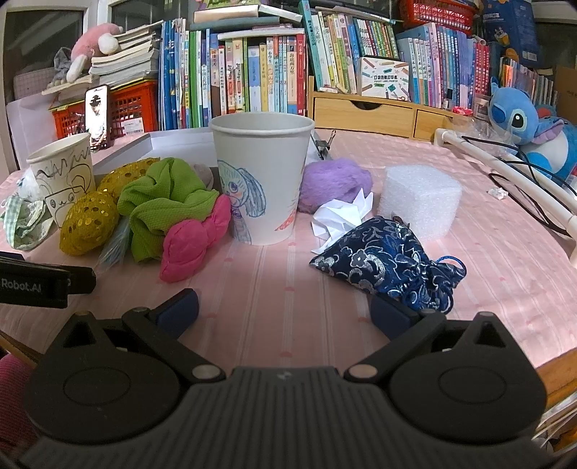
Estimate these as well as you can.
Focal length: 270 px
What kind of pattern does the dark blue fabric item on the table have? It has a light, silvery floral or leafy pattern on a shiny navy background.
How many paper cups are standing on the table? Two cups
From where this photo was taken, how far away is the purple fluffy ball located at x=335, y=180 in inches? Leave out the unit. 8.1
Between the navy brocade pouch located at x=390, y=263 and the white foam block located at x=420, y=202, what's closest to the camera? navy brocade pouch
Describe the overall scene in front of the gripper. A pink tabletop holds a mix of objects, including paper cups with drawings, soft green and pink items, a purple fluffy ball, a white block and a navy patterned fabric item. Behind the table are shelves and stacks filled with books, along with some plush toys. The dark gripper is at the bottom of the view.
